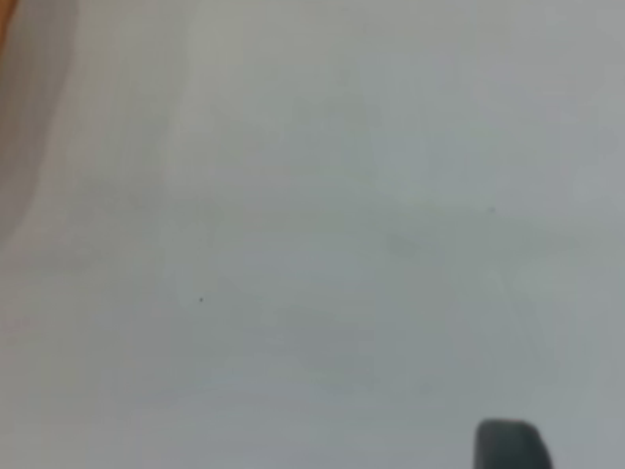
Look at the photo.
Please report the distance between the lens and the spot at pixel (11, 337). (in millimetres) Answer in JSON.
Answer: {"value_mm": 454}
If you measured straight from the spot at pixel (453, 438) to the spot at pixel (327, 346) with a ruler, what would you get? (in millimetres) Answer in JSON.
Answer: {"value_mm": 73}
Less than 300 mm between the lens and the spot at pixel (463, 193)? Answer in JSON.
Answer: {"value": false}
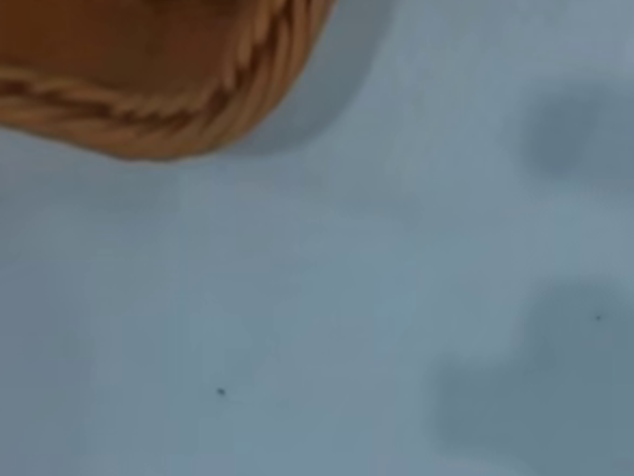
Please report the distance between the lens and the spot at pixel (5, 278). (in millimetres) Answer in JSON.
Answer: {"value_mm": 379}
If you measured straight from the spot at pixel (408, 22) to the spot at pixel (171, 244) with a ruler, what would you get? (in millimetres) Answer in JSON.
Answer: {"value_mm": 91}
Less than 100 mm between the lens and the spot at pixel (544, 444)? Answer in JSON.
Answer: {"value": false}
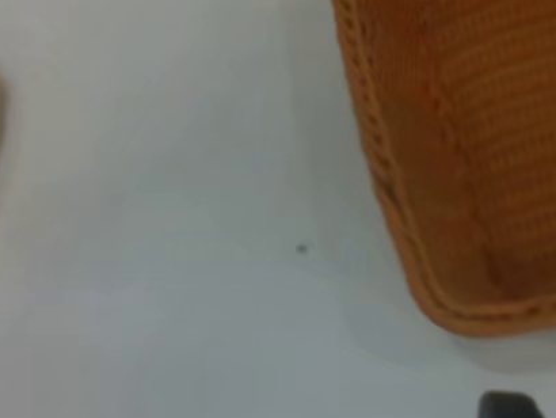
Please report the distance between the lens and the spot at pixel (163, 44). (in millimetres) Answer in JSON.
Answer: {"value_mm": 609}
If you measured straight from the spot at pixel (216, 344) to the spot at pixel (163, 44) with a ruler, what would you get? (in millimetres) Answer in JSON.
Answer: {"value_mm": 231}
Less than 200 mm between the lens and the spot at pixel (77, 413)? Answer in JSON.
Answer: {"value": false}
